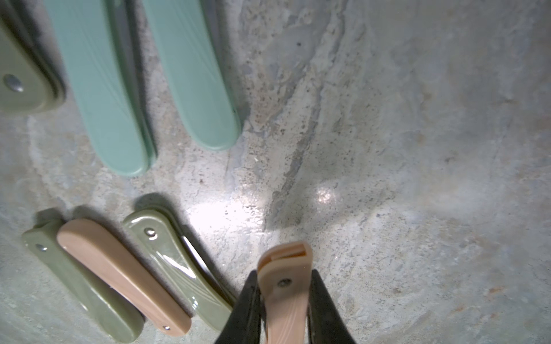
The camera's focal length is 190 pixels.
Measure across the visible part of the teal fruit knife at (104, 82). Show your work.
Physical size: about 2.4 cm
Opposite edges: (74, 93), (135, 73)
Size in the image = sqrt((135 - 74)^2 + (93 - 73)^2) = 64 px
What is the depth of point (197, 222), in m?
0.110
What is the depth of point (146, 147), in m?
0.081
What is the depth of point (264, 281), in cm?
7.9
